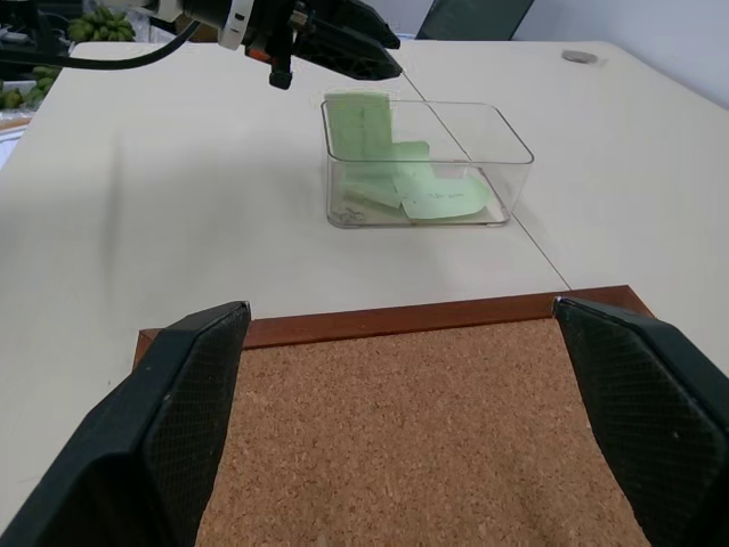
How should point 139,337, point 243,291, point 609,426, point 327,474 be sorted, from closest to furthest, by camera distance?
1. point 609,426
2. point 327,474
3. point 139,337
4. point 243,291

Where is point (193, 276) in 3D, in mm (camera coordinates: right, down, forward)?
(-117, 2, 305)

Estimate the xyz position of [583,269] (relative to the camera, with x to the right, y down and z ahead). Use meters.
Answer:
(0.172, -0.003, 0.351)

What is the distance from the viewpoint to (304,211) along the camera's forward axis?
1.224 feet

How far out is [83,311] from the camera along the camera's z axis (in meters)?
0.28

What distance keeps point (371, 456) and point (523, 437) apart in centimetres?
7.8

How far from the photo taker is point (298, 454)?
8.14 inches

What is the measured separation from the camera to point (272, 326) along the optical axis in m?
0.26

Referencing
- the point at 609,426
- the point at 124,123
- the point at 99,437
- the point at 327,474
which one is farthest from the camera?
the point at 124,123

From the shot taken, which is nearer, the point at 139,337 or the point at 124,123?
the point at 139,337

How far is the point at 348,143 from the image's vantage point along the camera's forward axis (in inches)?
14.58

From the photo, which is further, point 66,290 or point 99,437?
point 66,290

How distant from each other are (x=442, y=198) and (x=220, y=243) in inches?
7.12

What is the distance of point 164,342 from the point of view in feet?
0.23

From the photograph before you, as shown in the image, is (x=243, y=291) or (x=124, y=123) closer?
(x=243, y=291)

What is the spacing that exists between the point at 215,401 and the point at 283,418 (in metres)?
0.15

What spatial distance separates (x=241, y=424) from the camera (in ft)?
0.70

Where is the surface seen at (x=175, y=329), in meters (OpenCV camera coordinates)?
(-0.032, 0.010, 0.076)

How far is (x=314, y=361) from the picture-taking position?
0.24m

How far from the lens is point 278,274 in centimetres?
31.2

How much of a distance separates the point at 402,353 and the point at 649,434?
18.6cm

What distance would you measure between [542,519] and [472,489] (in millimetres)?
31

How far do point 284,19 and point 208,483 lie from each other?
26.9cm
